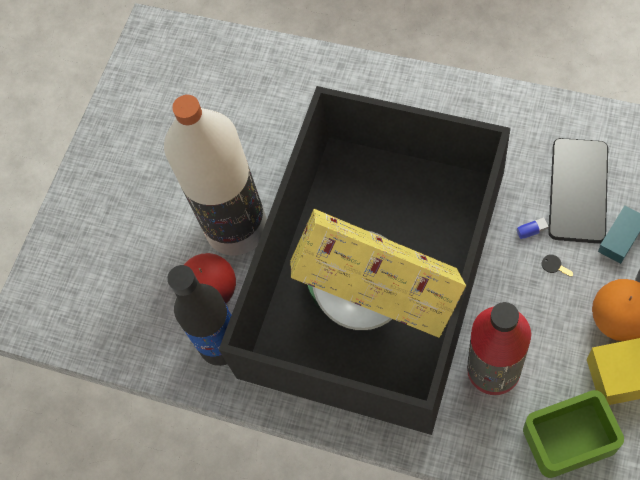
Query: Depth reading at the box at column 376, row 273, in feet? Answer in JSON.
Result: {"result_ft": 3.7}
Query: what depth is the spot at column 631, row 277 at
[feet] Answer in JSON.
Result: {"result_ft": 4.2}
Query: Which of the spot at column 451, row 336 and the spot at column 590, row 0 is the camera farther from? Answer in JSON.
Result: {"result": "spot at column 590, row 0"}
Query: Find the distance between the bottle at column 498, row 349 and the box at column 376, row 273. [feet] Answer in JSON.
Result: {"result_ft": 0.5}
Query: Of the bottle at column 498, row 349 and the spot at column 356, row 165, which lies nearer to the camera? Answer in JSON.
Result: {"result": "bottle at column 498, row 349"}
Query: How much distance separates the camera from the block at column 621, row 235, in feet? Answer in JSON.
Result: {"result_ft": 4.2}
